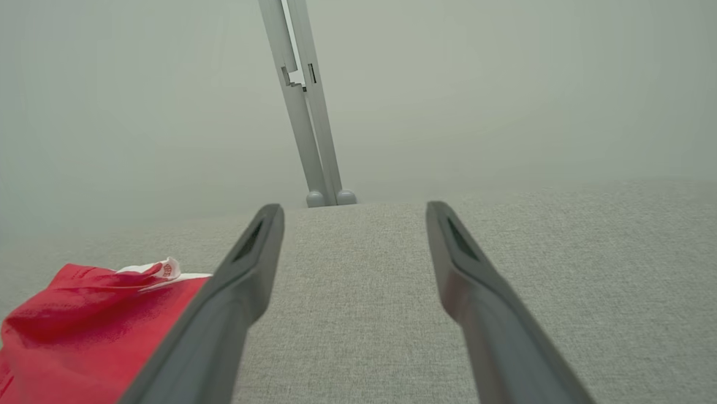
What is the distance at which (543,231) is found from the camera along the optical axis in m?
0.338

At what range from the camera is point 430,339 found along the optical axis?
0.824 feet

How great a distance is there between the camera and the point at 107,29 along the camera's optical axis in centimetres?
63.7

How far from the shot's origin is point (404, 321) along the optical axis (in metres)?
0.267

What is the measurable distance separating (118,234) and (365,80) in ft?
1.489

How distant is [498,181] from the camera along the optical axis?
0.693 metres

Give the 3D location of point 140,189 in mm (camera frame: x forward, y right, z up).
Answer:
(810, -503, 29)

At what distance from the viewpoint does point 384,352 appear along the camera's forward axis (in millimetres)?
247

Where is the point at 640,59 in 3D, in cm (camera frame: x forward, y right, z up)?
(56.0, 44.2, 22.3)

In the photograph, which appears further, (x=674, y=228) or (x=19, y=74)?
(x=19, y=74)

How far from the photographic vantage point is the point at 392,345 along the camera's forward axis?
250mm

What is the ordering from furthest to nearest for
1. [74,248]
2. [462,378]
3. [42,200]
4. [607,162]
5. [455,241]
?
[42,200]
[607,162]
[74,248]
[462,378]
[455,241]

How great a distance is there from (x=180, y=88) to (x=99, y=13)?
19.4 centimetres

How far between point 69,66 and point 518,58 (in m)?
0.853

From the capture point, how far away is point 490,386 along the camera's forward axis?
0.066 metres

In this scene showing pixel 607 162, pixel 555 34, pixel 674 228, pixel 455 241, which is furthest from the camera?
pixel 607 162

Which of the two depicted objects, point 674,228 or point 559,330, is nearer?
point 559,330

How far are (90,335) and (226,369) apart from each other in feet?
0.740

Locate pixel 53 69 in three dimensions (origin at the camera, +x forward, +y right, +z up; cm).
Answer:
(68.7, -62.6, 27.1)

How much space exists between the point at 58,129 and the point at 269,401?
0.854 metres

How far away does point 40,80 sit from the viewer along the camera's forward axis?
2.299ft

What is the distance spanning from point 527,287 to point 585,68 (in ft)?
1.547

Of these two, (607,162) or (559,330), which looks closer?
(559,330)
